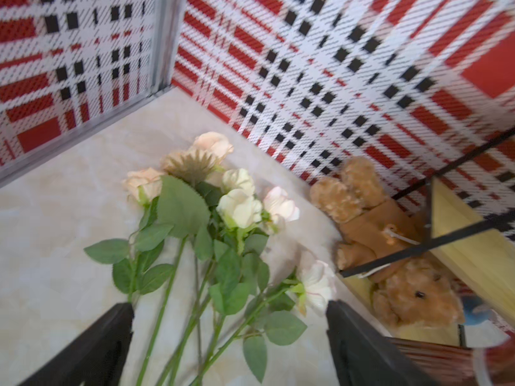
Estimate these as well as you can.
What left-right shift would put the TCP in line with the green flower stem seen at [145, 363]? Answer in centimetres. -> left 9.4 cm
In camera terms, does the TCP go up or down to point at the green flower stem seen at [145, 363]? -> down
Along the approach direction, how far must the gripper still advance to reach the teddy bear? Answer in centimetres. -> roughly 18.2 cm
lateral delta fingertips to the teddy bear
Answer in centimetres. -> right 30.9 cm
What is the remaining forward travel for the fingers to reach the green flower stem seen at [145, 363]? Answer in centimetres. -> roughly 7.3 cm
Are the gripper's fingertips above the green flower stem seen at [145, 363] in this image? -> yes
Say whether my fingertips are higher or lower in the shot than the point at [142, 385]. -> higher
